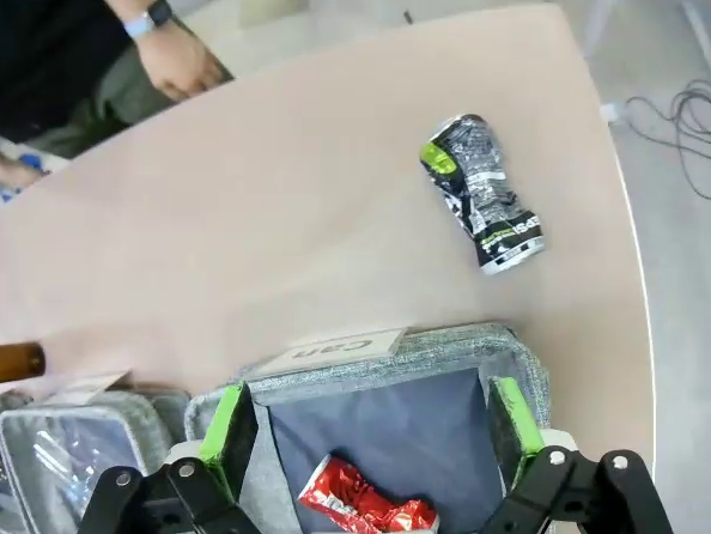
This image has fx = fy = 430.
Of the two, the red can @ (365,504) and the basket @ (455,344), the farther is the red can.
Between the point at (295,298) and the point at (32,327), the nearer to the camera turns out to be the point at (295,298).
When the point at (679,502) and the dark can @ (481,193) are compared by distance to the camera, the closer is the dark can @ (481,193).
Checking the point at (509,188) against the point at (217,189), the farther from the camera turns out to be the point at (217,189).
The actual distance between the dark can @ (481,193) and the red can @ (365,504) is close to 278 mm.
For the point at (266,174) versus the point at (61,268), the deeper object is the point at (61,268).
